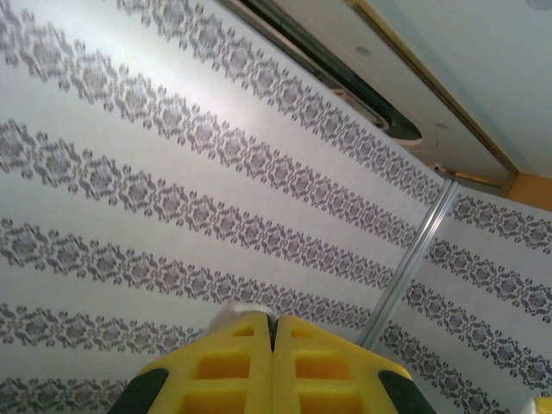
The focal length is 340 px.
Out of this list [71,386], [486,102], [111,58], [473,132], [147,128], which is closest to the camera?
[111,58]

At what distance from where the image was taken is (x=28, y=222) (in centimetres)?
49.2

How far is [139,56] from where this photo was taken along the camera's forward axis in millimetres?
491

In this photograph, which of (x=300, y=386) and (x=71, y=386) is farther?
(x=71, y=386)

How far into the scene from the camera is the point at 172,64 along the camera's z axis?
0.516 meters

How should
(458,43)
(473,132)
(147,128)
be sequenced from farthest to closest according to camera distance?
1. (473,132)
2. (458,43)
3. (147,128)

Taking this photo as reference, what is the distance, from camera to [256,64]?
1.908 feet

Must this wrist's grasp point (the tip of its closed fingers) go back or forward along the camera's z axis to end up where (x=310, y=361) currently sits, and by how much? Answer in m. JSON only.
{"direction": "back", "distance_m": 0.021}

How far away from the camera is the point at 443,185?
93.5 cm

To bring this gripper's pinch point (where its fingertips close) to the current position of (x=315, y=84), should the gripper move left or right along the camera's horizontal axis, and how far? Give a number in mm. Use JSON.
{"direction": "right", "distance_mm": 85}

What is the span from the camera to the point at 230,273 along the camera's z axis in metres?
0.703

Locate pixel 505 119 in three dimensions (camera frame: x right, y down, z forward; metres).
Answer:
(1.886, -0.724, 2.686)

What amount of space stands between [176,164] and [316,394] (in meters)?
0.549

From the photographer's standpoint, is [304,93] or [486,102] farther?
[486,102]

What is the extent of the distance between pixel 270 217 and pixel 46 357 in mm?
468

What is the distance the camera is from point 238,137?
0.611 meters

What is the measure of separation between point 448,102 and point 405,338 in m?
2.568

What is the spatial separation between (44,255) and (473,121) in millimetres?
3360

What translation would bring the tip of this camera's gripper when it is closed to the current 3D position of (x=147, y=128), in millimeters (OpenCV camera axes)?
(-193, -161, 437)

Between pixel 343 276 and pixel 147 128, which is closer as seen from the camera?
pixel 147 128

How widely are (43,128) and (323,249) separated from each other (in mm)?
596

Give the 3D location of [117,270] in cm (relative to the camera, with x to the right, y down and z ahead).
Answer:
(-26.3, 10.4, 58.3)

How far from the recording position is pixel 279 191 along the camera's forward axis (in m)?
0.694

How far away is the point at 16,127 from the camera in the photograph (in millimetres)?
447

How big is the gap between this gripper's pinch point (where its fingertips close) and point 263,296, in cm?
69.2

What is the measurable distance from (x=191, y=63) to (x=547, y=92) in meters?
2.510

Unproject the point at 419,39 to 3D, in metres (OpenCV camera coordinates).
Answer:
(0.977, -1.117, 2.199)
